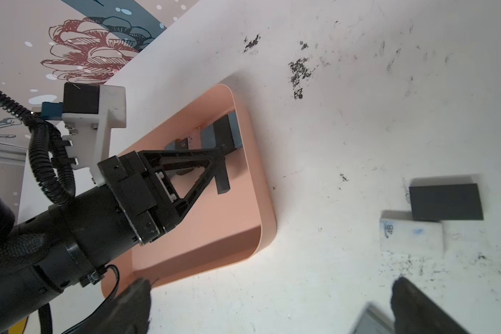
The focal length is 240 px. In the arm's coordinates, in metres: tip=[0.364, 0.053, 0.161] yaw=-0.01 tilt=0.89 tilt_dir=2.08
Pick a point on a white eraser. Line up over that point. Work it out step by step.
White eraser: at (416, 238)
Spot straight below the gripper: (359, 255)
Gap right in the image ≈ 0.046 m
Gap up in the image ≈ 0.015 m
Image right, in the arm's axes = (cos(yaw), sin(yaw)) = (cos(-0.01), sin(-0.01)) = (1.000, -0.010)
Image up, in the arm's axes = (-sin(yaw), cos(yaw)) = (0.010, 1.000)
Move = gap right · image right + gap up · image up = 0.046 · (1.000, -0.010) + 0.015 · (0.010, 1.000) = (0.046, 0.015) m
Goal = tip + move = (0.364, 0.053) + (0.046, 0.015) = (0.410, 0.068) m
Length of the move = √(0.046² + 0.015²) = 0.048 m
Already lined up (within 0.02 m)? 0.048 ≥ 0.02, so no
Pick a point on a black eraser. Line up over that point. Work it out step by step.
Black eraser: at (445, 202)
Spot straight below the gripper: (359, 255)
Gap right in the image ≈ 0.069 m
Gap up in the image ≈ 0.040 m
Image right, in the arm's axes = (cos(yaw), sin(yaw)) = (cos(-0.01), sin(-0.01)) = (1.000, -0.010)
Image up, in the arm's axes = (-sin(yaw), cos(yaw)) = (0.010, 1.000)
Move = gap right · image right + gap up · image up = 0.069 · (1.000, -0.010) + 0.040 · (0.010, 1.000) = (0.069, 0.039) m
Goal = tip + move = (0.364, 0.053) + (0.069, 0.039) = (0.433, 0.092) m
Length of the move = √(0.069² + 0.039²) = 0.079 m
Already lined up (within 0.02 m)? 0.079 ≥ 0.02, so no
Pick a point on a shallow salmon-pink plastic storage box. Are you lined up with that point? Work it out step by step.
Shallow salmon-pink plastic storage box: at (226, 229)
Spot straight below the gripper: (359, 255)
Gap right in the image ≈ -0.152 m
Gap up in the image ≈ 0.018 m
Image right, in the arm's axes = (cos(yaw), sin(yaw)) = (cos(-0.01), sin(-0.01)) = (1.000, -0.010)
Image up, in the arm's axes = (-sin(yaw), cos(yaw)) = (0.010, 1.000)
Move = gap right · image right + gap up · image up = -0.152 · (1.000, -0.010) + 0.018 · (0.010, 1.000) = (-0.152, 0.020) m
Goal = tip + move = (0.364, 0.053) + (-0.152, 0.020) = (0.212, 0.073) m
Length of the move = √((-0.152)² + 0.020²) = 0.153 m
Lined up (within 0.02 m)? 0.153 ≥ 0.02, so no
